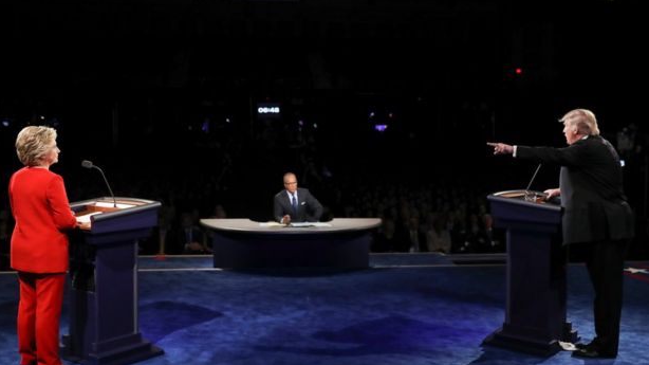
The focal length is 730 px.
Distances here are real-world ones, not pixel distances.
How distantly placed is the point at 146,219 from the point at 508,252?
2040mm

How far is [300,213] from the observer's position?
7227 millimetres

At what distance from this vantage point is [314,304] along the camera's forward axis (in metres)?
5.26

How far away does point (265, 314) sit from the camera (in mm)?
4935

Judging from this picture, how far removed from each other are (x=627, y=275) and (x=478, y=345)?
268 centimetres

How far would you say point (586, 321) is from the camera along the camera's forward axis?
4.82 meters

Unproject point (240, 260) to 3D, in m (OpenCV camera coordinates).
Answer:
(-0.76, 0.71, 6.59)

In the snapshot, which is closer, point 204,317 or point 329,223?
point 204,317

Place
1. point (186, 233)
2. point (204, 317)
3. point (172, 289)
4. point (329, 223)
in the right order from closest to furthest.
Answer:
point (204, 317) → point (172, 289) → point (329, 223) → point (186, 233)

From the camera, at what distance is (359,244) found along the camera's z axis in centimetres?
668

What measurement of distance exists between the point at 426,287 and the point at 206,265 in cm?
220

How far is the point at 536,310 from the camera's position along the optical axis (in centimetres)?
404

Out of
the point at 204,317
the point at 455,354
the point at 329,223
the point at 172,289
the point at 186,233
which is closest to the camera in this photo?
the point at 455,354

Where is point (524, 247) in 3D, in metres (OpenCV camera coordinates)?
(1.13, 0.36, 4.08)

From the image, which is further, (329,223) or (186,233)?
(186,233)

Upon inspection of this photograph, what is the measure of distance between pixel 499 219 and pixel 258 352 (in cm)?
155

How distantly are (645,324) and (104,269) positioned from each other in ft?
11.1

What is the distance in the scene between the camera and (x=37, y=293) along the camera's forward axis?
3.40 m

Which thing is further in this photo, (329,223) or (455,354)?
(329,223)

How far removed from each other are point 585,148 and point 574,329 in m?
1.35

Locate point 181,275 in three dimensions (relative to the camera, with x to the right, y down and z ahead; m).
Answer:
(-1.24, 0.80, 6.28)

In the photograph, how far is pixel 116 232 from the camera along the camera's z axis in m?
3.72

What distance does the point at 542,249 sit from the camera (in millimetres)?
4022
